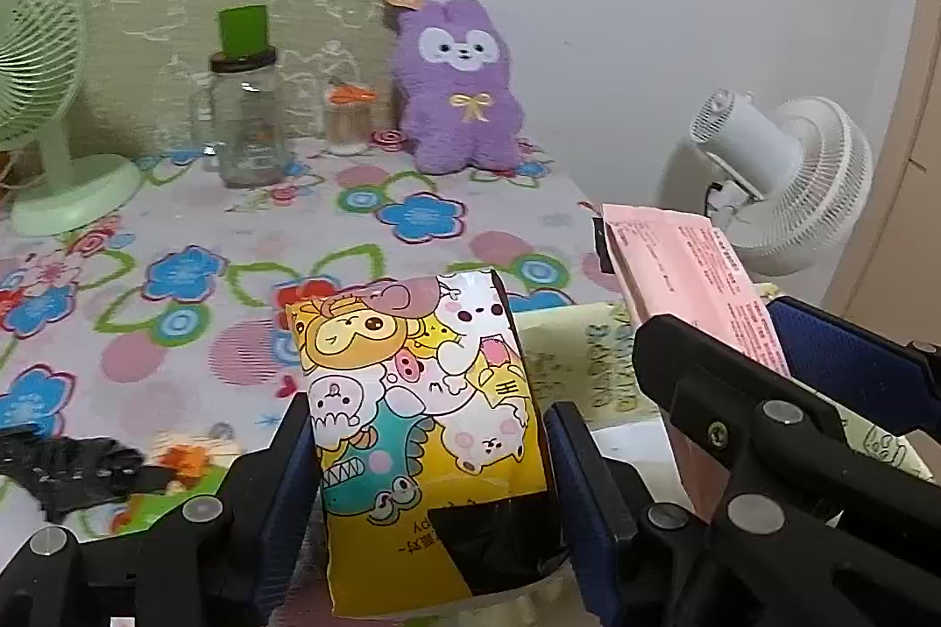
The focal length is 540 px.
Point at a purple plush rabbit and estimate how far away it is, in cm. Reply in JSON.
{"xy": [461, 88], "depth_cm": 55.3}
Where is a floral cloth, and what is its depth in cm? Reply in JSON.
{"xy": [180, 289], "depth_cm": 39.9}
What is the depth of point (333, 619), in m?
0.205
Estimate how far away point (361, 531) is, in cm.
8.7
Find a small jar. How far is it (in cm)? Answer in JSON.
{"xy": [349, 118], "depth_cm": 58.8}
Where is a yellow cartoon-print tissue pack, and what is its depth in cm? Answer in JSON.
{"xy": [426, 429], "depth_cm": 9.9}
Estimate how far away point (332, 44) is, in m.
0.615
